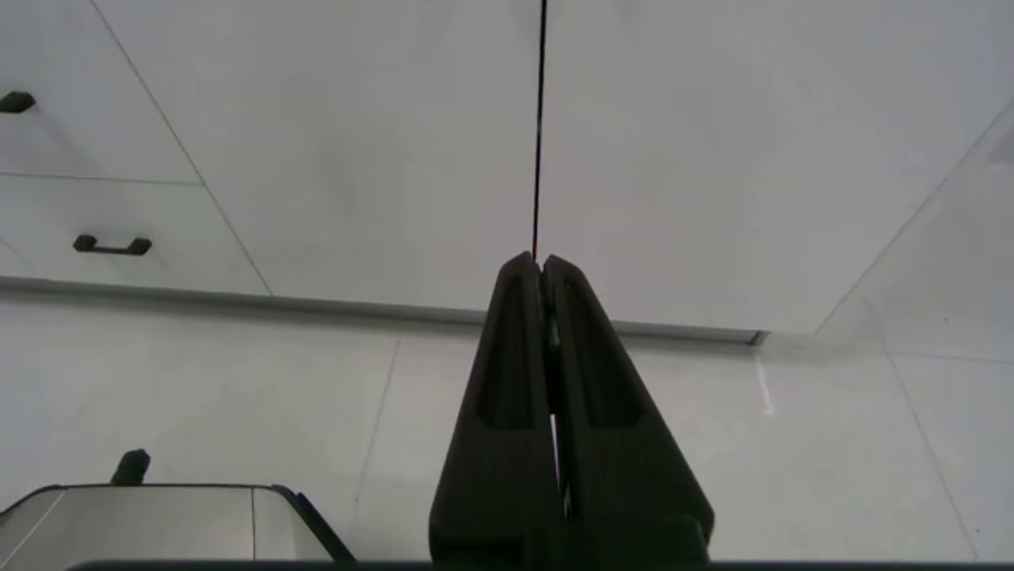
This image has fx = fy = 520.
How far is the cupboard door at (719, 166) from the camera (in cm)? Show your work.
Actual span ≈ 35.1 cm
Edges: (545, 166), (953, 166)
Span in the image = 953 - 545 = 408 px
Distance = focal length · actual span / span in the image = 520 · 35.1 / 408 = 44.7 cm
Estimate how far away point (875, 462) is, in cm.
67.4
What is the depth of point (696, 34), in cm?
38.4
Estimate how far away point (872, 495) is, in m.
0.65
